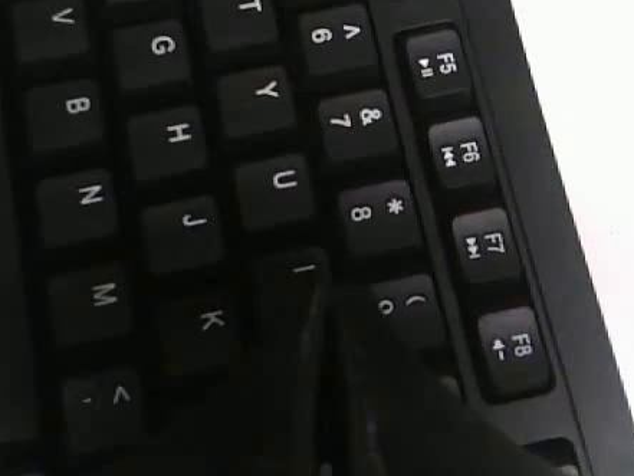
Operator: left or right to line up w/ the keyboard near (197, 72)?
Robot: Left, judging by the image.
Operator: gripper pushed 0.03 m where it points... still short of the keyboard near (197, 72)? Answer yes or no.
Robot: Yes.
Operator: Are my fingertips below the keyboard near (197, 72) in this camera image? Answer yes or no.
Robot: Yes.
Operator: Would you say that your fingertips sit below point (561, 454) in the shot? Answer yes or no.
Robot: No.
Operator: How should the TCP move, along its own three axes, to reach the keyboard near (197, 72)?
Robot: Shift 0.026 m left, 0.042 m up and 0.043 m forward.
